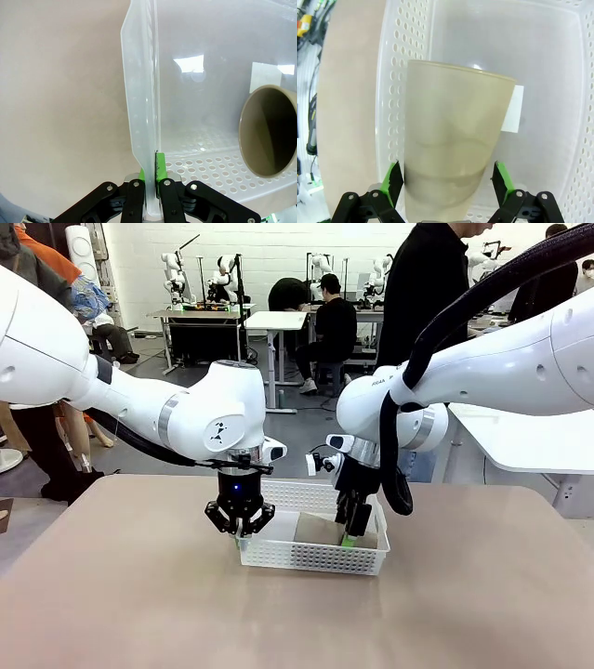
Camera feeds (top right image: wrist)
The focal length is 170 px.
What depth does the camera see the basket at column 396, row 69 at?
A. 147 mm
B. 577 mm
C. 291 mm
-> A
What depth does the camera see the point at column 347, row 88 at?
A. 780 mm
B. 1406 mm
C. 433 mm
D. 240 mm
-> D
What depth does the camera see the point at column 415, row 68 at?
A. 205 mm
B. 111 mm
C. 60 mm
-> B
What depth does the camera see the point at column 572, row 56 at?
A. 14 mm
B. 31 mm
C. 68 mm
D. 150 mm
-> D
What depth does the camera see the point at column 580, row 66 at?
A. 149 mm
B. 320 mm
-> A
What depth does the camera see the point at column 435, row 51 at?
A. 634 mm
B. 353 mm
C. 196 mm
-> C
